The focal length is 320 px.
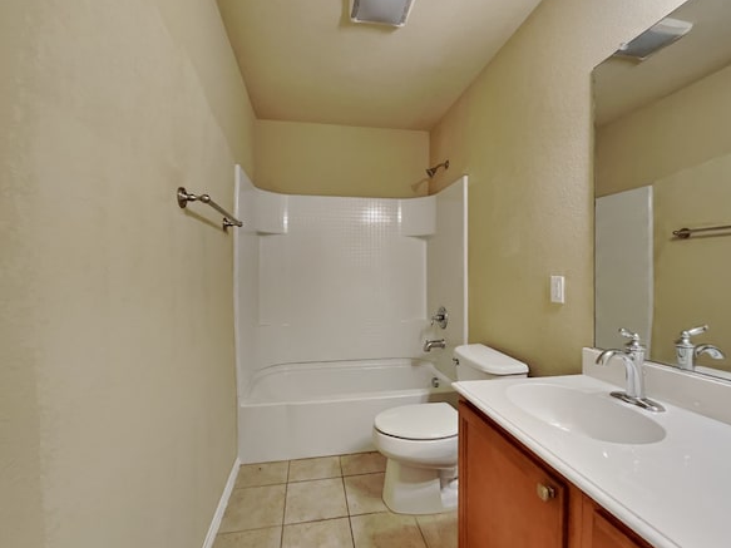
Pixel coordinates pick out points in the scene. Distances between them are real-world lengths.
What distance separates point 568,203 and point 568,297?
39 cm

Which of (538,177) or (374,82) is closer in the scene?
(538,177)

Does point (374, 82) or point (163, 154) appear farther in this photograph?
point (374, 82)

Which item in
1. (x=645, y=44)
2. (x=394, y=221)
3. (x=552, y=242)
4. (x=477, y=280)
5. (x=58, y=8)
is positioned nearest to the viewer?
(x=58, y=8)

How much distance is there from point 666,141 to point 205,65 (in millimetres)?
1718

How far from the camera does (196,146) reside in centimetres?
121

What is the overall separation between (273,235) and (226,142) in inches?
40.8

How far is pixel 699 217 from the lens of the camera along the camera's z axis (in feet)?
3.03

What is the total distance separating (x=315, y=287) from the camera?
8.95ft

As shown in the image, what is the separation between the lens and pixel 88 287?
2.06 ft

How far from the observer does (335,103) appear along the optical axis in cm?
236

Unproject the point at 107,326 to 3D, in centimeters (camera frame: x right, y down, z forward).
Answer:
(-56, 11, 69)

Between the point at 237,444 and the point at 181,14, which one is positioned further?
the point at 237,444

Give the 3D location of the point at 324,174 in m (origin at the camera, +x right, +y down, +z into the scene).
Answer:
(-0.37, -0.88, 2.79)

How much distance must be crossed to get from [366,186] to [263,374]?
1823mm

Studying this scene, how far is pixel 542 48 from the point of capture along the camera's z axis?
4.70 ft

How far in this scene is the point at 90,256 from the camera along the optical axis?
63 cm

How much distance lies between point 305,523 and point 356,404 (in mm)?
680

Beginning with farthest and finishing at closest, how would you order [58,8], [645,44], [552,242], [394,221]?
[394,221] > [552,242] > [645,44] > [58,8]

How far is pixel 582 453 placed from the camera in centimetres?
69

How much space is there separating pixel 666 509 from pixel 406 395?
5.51 ft

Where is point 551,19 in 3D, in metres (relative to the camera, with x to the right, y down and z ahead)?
(0.81, -1.11, 1.38)

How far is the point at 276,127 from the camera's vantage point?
8.79 feet
